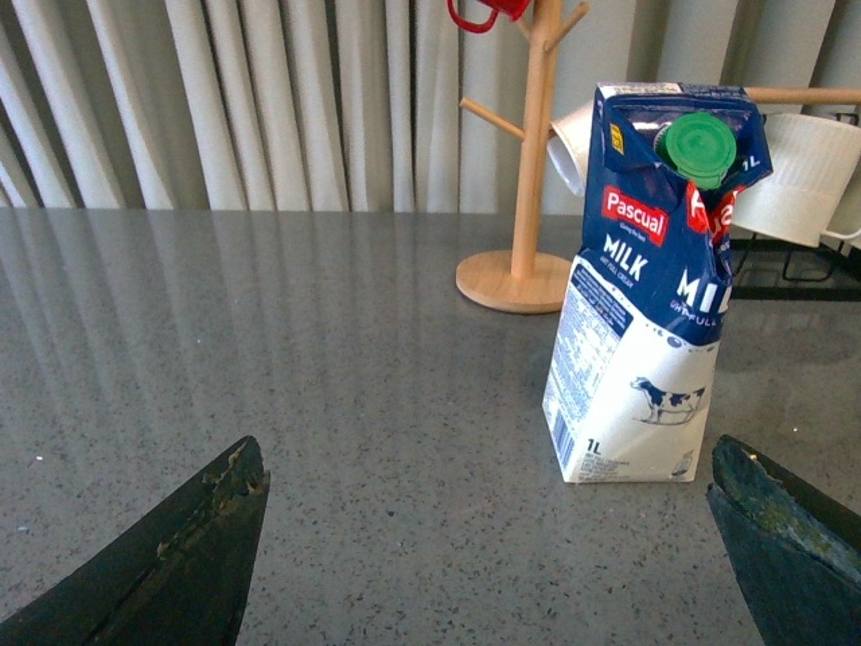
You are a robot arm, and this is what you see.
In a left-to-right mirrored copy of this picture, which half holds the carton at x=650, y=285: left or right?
left
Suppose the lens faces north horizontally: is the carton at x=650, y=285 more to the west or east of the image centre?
east
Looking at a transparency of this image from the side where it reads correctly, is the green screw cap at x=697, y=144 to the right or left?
right
